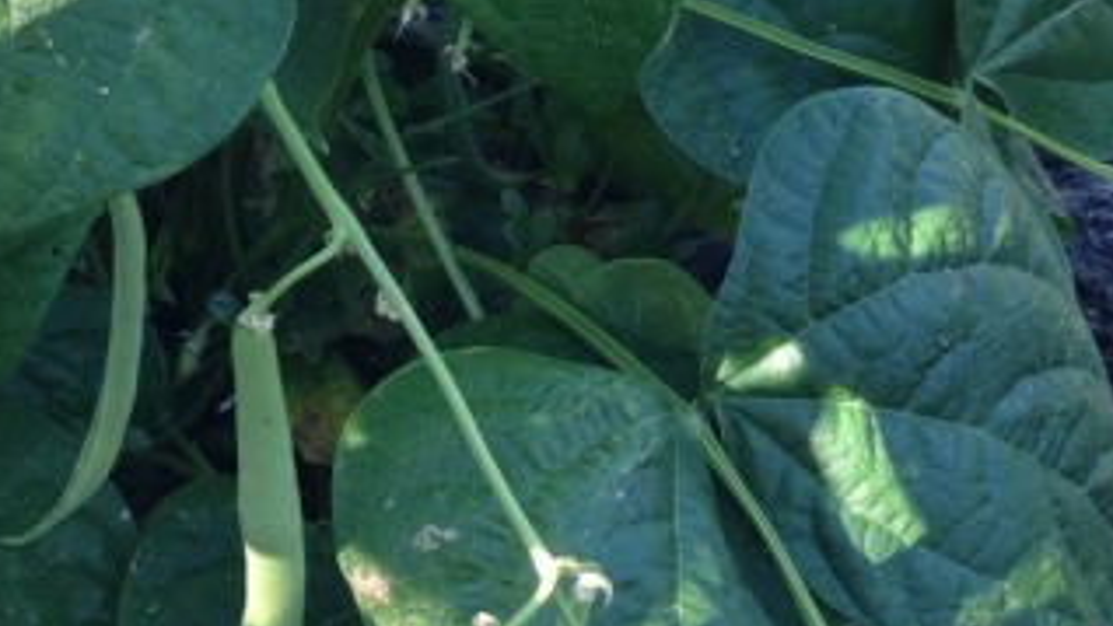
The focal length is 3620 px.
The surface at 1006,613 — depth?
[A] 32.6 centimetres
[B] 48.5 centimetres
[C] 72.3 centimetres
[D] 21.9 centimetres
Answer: C
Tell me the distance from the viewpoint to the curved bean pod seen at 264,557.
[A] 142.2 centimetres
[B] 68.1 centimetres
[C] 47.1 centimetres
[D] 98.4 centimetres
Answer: B
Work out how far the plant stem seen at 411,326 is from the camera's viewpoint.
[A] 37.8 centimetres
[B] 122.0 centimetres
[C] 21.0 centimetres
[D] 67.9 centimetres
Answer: D
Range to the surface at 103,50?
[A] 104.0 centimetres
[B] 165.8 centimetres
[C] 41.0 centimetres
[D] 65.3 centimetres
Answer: D
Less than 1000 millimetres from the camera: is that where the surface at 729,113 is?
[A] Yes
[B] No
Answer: A
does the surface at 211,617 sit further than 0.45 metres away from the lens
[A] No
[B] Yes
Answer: B
